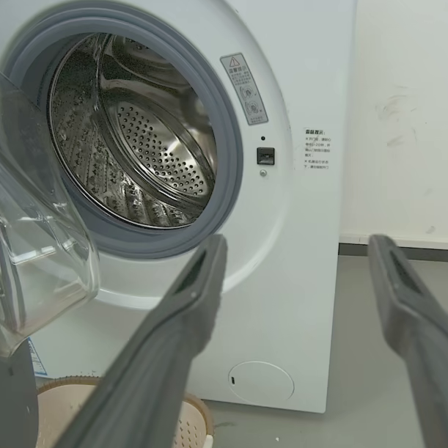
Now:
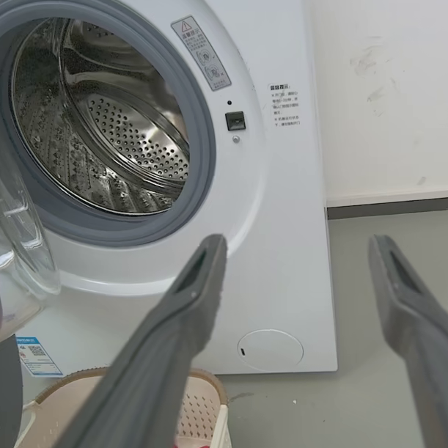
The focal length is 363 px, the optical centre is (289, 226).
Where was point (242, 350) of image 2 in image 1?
[232, 379]
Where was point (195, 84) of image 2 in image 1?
[233, 116]
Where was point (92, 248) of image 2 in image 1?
[102, 255]
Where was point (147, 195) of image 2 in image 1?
[159, 206]
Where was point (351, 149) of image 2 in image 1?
[365, 189]
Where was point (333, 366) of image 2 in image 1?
[321, 408]
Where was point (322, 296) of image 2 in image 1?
[322, 336]
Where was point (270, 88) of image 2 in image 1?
[305, 131]
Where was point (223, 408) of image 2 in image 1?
[209, 438]
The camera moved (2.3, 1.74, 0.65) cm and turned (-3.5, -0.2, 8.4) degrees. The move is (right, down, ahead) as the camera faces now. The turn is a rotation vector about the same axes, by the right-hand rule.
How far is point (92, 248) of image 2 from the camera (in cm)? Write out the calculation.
In image 1: (102, 255)
Lens distortion: small
With the camera's turn undone = (102, 255) rotated by (3.5, 0.2, -8.4) degrees = (109, 260)
Parallax in x = 109 - 92 = 17 px
Pixels from centre = 109 - 289 = -180 px
Depth = (focal length × move right - pixels from centre × move ahead) / parallax = (363 × 2.3 - (-180) × 0.65) / 17 = (834.9 - (-117)) / 17 = 951.9 / 17 = 56.0 cm
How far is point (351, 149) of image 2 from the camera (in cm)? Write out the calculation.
In image 1: (365, 189)
Lens distortion: small
With the camera's turn undone = (365, 189) rotated by (3.5, 0.2, -8.4) degrees = (359, 156)
Parallax in x = 359 - 351 = 8 px, too small to triangulate
Depth ≈ 105.8 cm
